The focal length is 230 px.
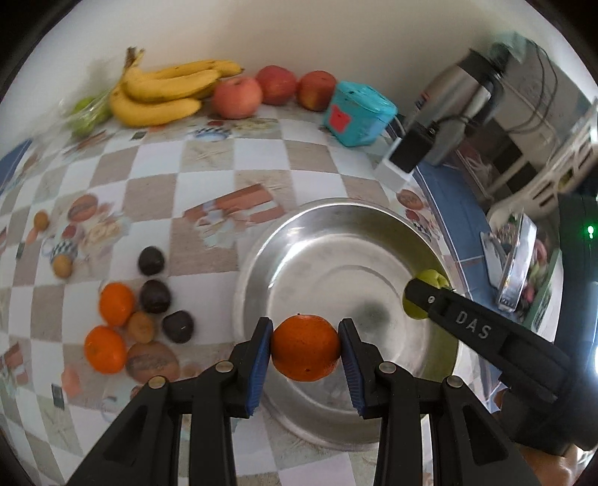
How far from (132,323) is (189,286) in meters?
0.061

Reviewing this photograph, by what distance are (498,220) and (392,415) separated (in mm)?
567

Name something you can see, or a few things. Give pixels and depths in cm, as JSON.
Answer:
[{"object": "orange", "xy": [305, 348], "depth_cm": 9.7}, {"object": "desk", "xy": [168, 165], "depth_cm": 21.8}]

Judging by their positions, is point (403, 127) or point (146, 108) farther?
point (403, 127)

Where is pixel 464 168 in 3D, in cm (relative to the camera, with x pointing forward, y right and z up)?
(44.1, 40.8, 24.0)

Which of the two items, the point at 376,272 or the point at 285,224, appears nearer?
the point at 285,224

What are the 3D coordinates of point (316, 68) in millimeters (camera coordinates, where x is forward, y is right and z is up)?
(324, 26, 375)

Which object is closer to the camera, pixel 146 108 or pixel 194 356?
pixel 194 356

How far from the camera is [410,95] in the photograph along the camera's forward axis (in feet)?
1.291

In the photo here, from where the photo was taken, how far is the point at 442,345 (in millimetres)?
205

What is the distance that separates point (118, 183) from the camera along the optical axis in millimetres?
192

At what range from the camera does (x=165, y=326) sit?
148mm

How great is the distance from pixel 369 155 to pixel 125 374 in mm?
410

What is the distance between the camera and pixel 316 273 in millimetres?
216

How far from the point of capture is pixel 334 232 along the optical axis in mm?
230

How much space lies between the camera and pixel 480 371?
8.73 inches

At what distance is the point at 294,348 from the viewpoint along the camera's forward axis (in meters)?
0.097

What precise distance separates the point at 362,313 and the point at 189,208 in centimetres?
20.1
